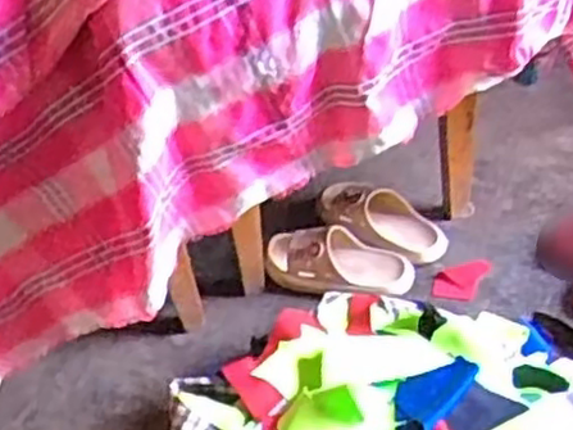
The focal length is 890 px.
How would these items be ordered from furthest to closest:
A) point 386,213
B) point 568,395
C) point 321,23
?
point 386,213 > point 568,395 > point 321,23

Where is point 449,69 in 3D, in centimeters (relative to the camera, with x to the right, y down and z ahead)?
(18.5, -16.5, 100.0)

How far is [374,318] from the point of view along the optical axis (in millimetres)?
1152

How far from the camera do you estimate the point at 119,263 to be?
1064 mm

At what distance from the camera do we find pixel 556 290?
1.260 meters

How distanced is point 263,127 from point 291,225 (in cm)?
44.7

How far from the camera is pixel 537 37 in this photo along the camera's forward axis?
1009mm

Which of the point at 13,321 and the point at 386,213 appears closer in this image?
the point at 13,321

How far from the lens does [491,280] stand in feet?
4.225

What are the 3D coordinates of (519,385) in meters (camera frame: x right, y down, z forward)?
(0.276, 0.202, 1.036)

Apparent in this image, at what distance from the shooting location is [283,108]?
3.180 ft

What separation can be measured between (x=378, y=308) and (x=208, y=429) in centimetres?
27.2

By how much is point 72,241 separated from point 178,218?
129 mm

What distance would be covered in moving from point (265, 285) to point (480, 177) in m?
0.390

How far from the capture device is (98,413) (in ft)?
3.899

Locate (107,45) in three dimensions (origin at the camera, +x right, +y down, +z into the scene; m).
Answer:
(-0.179, -0.169, 0.901)

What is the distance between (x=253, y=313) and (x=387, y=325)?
231 mm

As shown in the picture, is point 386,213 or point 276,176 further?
point 386,213

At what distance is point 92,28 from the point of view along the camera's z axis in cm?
89.6

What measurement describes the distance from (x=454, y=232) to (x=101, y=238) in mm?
553

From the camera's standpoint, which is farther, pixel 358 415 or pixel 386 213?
pixel 386 213

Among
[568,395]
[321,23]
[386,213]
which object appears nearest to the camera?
[321,23]

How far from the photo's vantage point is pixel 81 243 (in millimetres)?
1053
